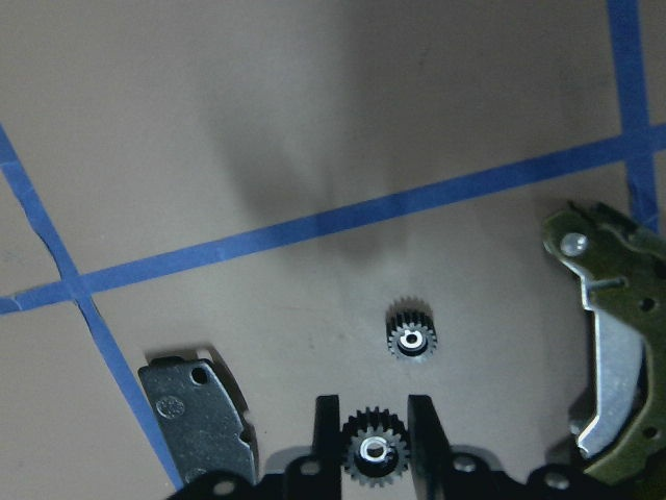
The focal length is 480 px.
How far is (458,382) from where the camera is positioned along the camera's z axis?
0.22 m

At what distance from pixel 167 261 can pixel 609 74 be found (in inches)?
7.26

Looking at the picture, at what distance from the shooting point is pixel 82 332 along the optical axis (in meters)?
0.22

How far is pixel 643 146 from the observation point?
0.18m

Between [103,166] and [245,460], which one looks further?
[245,460]

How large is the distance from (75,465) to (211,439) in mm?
83

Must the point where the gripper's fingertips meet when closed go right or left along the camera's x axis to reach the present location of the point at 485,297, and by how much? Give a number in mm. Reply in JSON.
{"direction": "right", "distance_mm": 51}

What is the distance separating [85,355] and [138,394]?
0.03 metres

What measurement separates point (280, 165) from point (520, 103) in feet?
0.30

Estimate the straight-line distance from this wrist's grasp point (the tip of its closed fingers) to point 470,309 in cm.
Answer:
7.3

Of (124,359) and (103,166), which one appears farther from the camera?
(124,359)

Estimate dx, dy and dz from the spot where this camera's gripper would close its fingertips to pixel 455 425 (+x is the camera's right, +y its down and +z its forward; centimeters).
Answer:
(4.5, 2.6, 7.1)

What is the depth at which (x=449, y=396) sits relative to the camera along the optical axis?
0.23 m

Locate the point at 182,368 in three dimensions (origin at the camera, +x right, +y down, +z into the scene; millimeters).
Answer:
(-68, 52, 215)

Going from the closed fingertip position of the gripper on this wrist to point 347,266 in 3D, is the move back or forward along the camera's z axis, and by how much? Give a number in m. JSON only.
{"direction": "forward", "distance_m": 0.042}

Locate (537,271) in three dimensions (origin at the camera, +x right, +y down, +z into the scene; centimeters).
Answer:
(8.3, 0.8, 20.0)

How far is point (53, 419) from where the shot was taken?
239 mm

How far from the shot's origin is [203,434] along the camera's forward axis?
0.23 m

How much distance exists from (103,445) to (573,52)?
0.894 feet

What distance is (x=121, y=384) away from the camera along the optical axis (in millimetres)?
229

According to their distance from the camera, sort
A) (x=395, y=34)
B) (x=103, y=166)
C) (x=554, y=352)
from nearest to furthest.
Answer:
(x=395, y=34) < (x=103, y=166) < (x=554, y=352)

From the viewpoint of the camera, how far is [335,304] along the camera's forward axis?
0.686 ft

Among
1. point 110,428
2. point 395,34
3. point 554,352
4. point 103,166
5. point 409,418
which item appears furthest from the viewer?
point 110,428

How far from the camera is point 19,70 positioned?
178 millimetres

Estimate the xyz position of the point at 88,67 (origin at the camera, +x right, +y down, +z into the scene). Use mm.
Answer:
(-90, -68, 177)

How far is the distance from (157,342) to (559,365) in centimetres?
18.2

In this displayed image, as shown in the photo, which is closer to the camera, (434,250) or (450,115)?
(450,115)
